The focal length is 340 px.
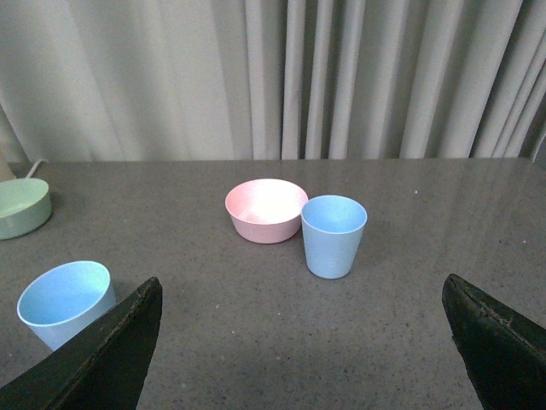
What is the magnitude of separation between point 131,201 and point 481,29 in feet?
2.185

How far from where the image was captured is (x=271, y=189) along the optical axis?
1.797ft

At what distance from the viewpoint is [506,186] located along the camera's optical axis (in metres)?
0.612

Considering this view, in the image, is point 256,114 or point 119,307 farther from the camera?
point 256,114

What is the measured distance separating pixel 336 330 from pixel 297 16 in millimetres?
480

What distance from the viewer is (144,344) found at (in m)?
0.087

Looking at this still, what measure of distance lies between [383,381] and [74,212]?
521 millimetres

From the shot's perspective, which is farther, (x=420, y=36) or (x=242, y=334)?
(x=420, y=36)

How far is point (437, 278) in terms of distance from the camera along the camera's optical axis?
0.422m

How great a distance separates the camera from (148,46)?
1.989 ft

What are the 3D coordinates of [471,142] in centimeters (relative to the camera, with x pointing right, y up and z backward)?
(40.4, 13.6, -68.6)

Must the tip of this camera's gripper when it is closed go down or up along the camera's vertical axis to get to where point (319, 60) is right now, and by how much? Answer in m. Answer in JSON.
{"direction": "up", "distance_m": 0.283}

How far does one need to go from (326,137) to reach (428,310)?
1.382 feet

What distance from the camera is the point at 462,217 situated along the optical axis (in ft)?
1.750

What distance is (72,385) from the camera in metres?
0.061

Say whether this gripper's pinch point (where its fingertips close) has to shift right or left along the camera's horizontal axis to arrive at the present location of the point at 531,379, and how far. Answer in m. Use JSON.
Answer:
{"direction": "right", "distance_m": 0.046}

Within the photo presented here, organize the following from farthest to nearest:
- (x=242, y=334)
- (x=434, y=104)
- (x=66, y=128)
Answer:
(x=66, y=128), (x=434, y=104), (x=242, y=334)

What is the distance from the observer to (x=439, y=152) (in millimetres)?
720

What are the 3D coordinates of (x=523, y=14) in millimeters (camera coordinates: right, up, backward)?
(410, 317, -552)

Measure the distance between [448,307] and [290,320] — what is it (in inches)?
11.52

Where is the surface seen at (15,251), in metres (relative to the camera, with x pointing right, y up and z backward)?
(-0.366, -0.061, -0.479)

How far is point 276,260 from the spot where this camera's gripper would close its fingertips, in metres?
0.358

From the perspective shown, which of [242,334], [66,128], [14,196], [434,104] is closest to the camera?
[242,334]

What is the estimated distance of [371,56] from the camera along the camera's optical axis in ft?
2.006

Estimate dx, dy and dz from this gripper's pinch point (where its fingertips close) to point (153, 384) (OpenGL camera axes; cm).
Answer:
(-11.9, -14.2, -21.4)

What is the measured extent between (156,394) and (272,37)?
1.790ft

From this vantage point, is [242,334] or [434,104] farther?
[434,104]
